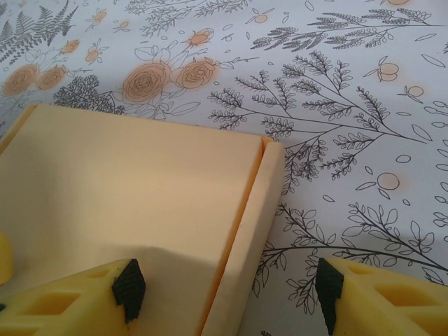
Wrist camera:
Query: Estimate the camera's range to the pale orange paper box at (x=126, y=196). (in centimeters) Digits only.
Result: 11.1
Query: how to center the jaws on the pale orange paper box at (x=126, y=196)? left or right, up or down, how much
(in centimeters)
Result: 4.2 to the left, 1.4 up
